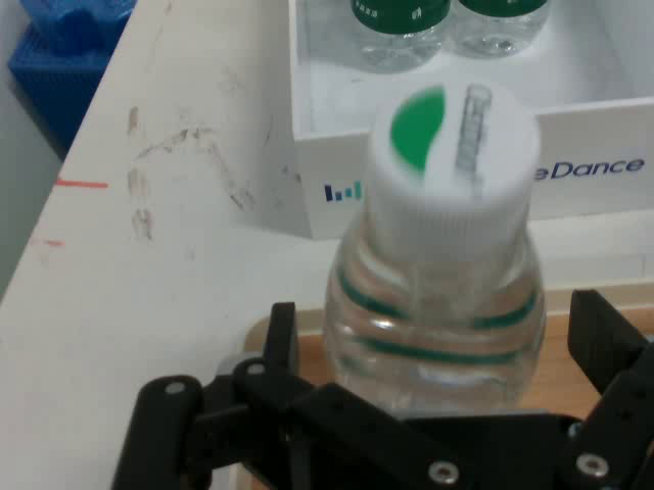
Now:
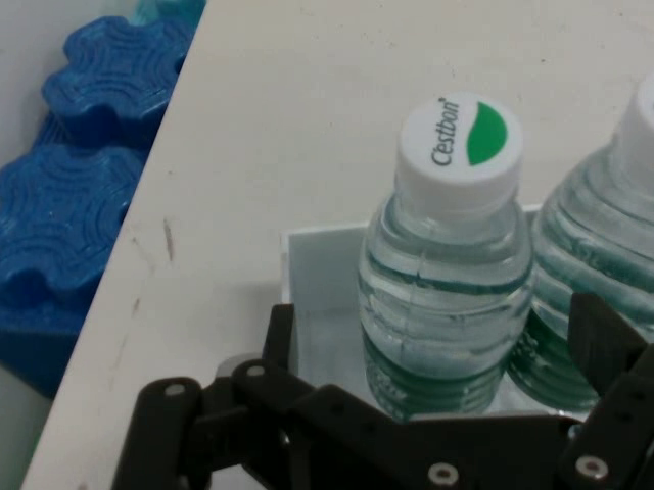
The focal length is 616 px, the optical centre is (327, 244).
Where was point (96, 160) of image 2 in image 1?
out of view
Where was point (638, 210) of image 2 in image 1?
out of view
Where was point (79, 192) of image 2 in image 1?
out of view
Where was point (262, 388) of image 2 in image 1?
on the gripper
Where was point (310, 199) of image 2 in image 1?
out of view
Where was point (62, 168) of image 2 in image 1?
out of view
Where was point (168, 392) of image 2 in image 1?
on the gripper
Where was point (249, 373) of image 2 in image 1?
on the gripper
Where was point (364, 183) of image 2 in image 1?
out of view
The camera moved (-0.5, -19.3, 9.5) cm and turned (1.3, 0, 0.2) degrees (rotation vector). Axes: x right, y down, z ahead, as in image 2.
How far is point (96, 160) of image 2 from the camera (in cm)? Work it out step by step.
In image 1: out of view, so can't triangulate
Depth ~ 45.9 cm
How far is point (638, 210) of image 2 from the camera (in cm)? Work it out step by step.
In image 1: out of view, so can't triangulate
Depth ~ 18.0 cm
